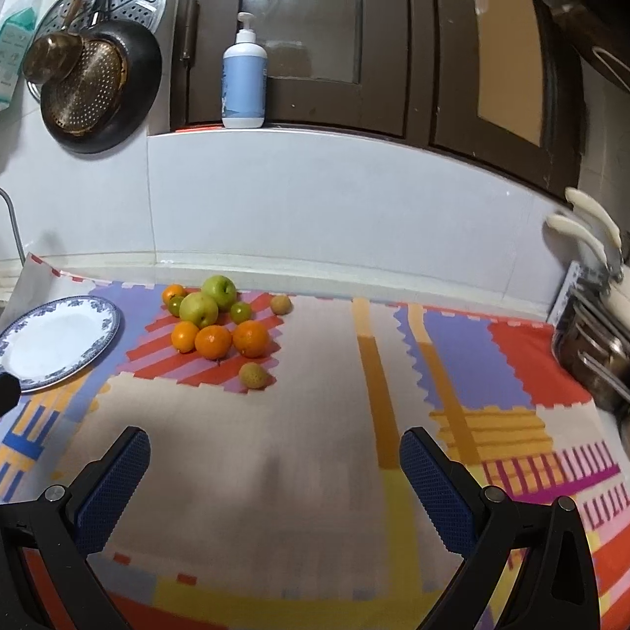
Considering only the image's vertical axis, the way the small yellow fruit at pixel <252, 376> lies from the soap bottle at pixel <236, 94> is down.
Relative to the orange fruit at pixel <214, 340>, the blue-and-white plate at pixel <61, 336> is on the left in the image.
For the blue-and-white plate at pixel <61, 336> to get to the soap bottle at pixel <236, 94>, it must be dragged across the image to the right.
